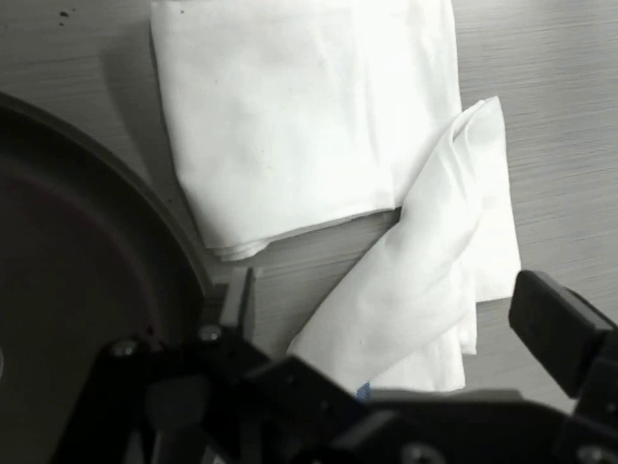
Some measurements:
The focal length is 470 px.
Operator: How much further from the camera does the spot at pixel column 496, row 31 appear to be than the folded cloth @ column 299, row 122 in inches?
Robot: 2.0 inches
Operator: Tell me how far into the scene the white cloth @ column 356, row 174 sits, measured from the camera. (in inches)
Robot: 12.2 inches
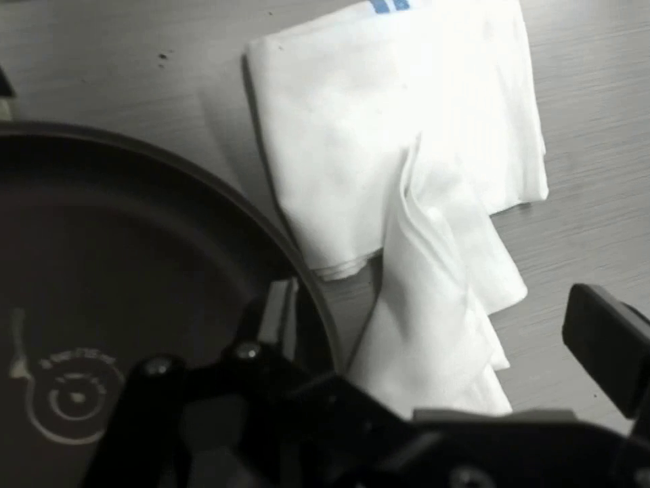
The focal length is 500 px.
Operator: Tell me how far into the scene the pan @ column 124, row 257 sits, measured from the camera. (in inches)
Robot: 12.0 inches
